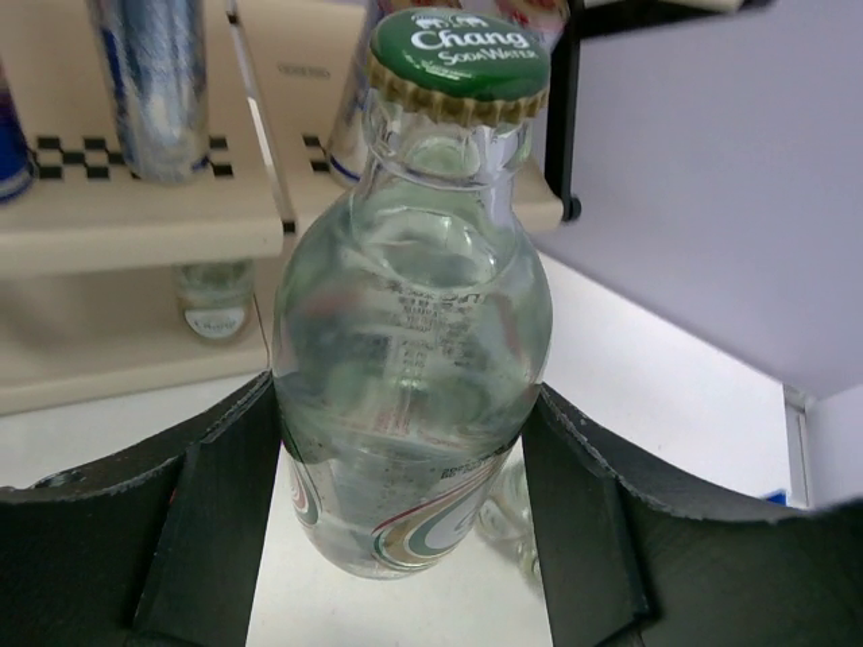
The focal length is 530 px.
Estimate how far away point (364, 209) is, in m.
0.093
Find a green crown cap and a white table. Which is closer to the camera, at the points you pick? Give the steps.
Green crown cap: at (459, 61), depth ≈ 7.5 cm
White table: at (634, 351), depth ≈ 72.7 cm
Depths: 7.5 < 72.7
Closer: green crown cap
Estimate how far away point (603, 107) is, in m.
0.572
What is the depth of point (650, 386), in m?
0.705
